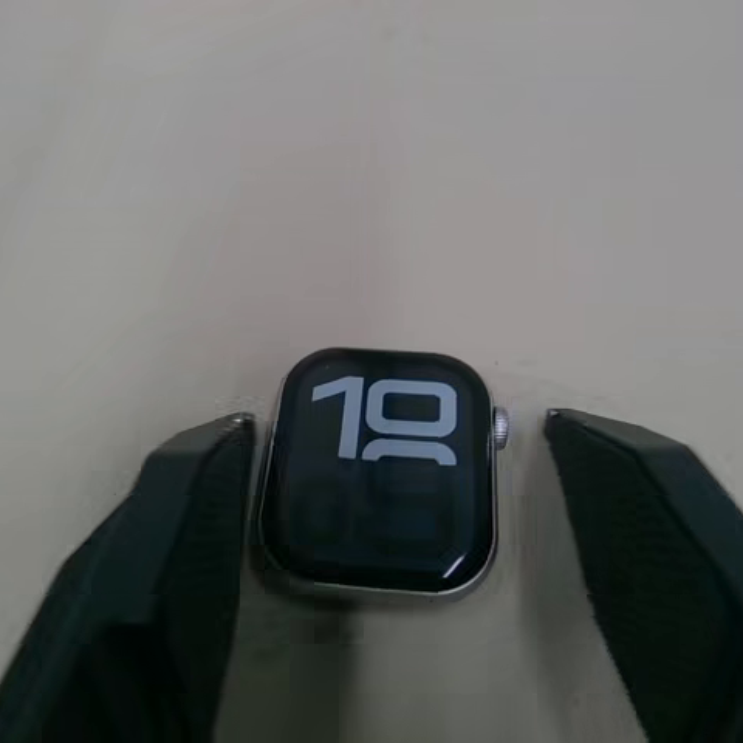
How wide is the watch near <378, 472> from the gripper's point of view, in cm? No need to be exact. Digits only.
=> 4
